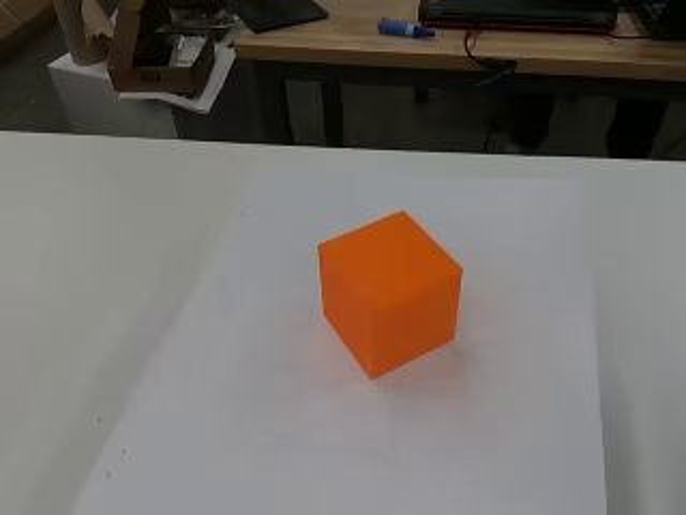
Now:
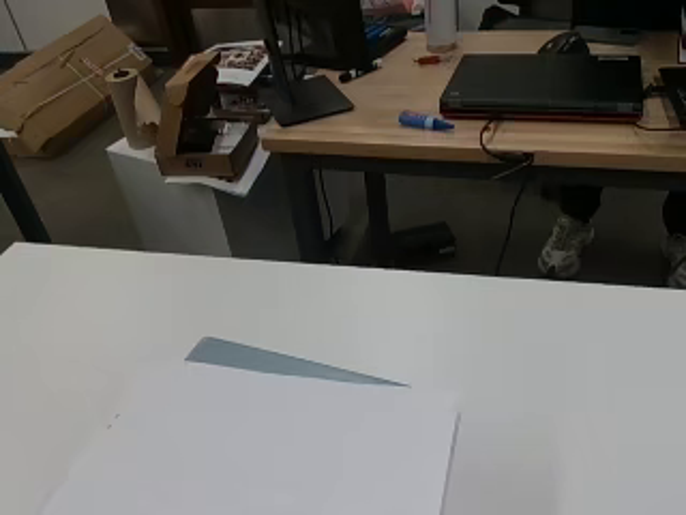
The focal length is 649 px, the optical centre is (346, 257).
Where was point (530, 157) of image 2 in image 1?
[513, 65]
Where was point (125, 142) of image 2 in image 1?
[69, 58]
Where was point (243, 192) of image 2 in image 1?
[205, 108]
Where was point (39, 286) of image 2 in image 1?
[40, 170]
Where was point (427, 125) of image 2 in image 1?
[408, 32]
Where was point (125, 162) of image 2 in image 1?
[70, 79]
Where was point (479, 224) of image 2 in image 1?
hidden
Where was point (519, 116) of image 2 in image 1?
[498, 26]
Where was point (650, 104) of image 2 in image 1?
[620, 18]
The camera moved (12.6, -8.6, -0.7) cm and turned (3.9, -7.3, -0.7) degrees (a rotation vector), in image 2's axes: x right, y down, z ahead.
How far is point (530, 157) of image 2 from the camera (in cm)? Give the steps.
In image 1: (513, 65)
Lens distortion: small
Corrected for the turn = (513, 65) rotated by (-3.9, 7.3, 0.7) degrees = (603, 108)
Shift in x = 603 - 530 = 73 px
Pixels from centre = 603 - 346 = 257 px
Depth = (focal length * move right - pixels from centre * move ahead) / shift = (649 * 12.6 - 257 * (-0.7)) / 73 = (8177.4 - (-179.9)) / 73 = 8357.3 / 73 = 114.5 cm
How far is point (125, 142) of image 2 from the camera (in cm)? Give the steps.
In image 1: (69, 58)
Lens distortion: small
Corrected for the turn = (69, 58) rotated by (-3.9, 7.3, 0.7) degrees = (168, 110)
Shift in x = 168 - 125 = 43 px
Pixels from centre = 168 - 346 = -178 px
Depth = (focal length * move right - pixels from centre * move ahead) / shift = (649 * 12.6 - (-178) * (-0.7)) / 43 = (8177.4 - 124.6) / 43 = 8052.8 / 43 = 187.3 cm
